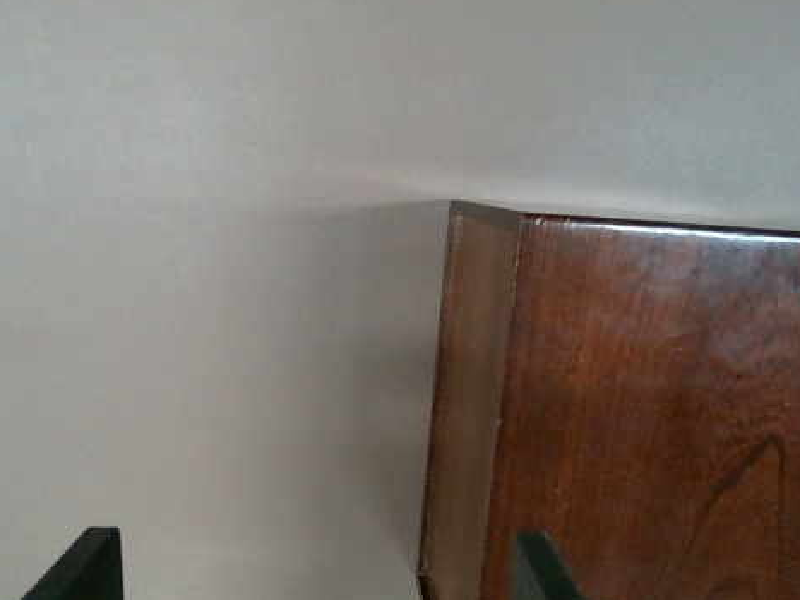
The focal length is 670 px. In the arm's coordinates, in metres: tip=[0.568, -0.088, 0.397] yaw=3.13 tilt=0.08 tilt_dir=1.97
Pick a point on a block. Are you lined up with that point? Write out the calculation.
Block: at (670, 396)
Spot straight below the gripper: (330, 310)
Gap right in the image ≈ 0.187 m
Gap up in the image ≈ -0.019 m
Image right, in the arm's axes = (cos(yaw), sin(yaw)) = (cos(3.13), sin(3.13)) = (-1.000, 0.012)
Image up, in the arm's axes = (-sin(yaw), cos(yaw)) = (-0.012, -1.000)
Move = gap right × image right + gap up × image up = 0.187 × (-1.000, 0.012) + (-0.019) × (-0.012, -1.000) = (-0.187, 0.021) m
New position = tip + move = (0.568, -0.088) + (-0.187, 0.021) = (0.381, -0.067) m
Distance to move = √((-0.187)² + 0.021²) = 0.188 m
Lined up (within 0.02 m)? 0.188 ≥ 0.02, so no
